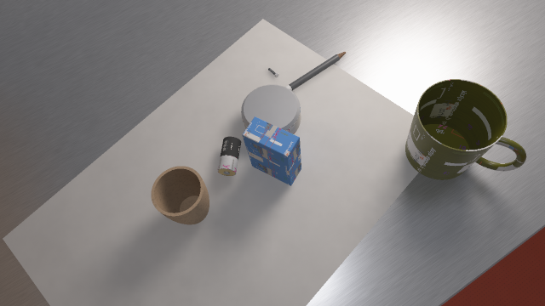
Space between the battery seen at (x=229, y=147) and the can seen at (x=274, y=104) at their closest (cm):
1.8
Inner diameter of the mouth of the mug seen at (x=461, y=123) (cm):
9.6
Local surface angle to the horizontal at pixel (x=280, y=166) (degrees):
90
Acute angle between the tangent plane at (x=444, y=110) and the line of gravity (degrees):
4
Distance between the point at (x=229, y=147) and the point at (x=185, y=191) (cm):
8.5
